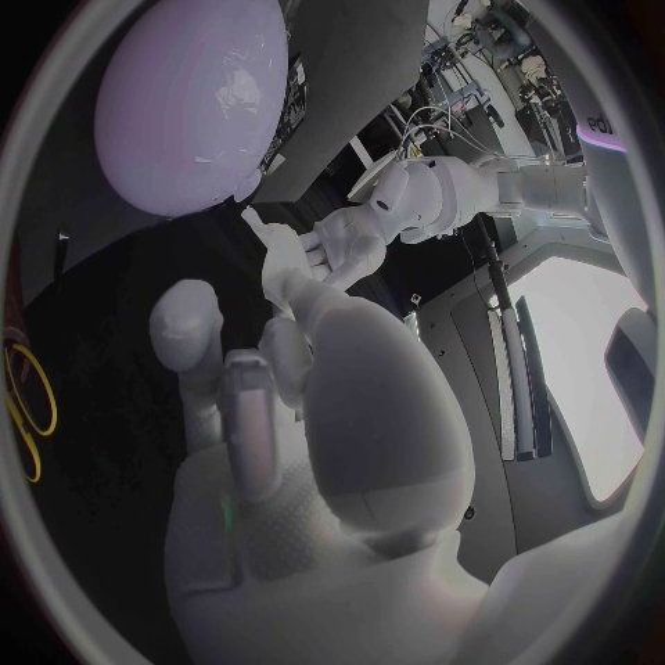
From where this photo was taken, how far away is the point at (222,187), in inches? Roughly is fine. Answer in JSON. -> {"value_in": 5}
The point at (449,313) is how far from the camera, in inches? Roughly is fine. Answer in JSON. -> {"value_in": 83}
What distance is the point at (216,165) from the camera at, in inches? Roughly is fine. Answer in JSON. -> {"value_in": 4}
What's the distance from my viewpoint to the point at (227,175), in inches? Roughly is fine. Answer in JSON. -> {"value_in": 4}
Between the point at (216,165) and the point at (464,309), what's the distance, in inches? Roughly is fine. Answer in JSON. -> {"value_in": 101}
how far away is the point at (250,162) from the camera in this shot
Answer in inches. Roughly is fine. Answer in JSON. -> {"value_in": 5}
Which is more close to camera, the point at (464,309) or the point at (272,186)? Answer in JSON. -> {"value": "point at (272,186)"}
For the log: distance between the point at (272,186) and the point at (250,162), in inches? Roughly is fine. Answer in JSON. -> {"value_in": 16}
